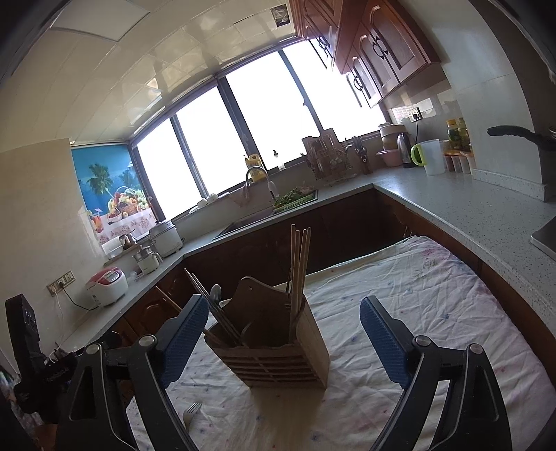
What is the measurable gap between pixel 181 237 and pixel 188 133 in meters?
1.12

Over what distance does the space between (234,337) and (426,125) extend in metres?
1.55

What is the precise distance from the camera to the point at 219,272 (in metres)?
1.51

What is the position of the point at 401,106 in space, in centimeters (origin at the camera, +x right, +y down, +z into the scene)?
(92.4, -102.2, 123.8)

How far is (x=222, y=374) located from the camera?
1.157 feet

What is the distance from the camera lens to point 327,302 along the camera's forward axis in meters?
0.45

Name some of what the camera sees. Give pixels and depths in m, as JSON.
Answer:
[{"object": "chopsticks", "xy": [300, 264], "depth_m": 0.244}]

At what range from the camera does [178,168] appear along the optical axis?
204.4 centimetres

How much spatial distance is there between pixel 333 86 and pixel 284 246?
151.8 centimetres

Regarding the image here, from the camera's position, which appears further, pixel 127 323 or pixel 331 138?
pixel 331 138

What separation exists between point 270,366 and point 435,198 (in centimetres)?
67.2

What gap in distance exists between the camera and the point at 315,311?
439mm

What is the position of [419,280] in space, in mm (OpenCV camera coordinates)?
(281, 87, 368)

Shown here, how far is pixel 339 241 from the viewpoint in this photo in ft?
4.22

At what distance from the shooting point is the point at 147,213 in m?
2.07

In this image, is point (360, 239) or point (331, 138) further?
point (331, 138)

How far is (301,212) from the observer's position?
4.116 feet

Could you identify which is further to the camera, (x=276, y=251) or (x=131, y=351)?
(x=276, y=251)
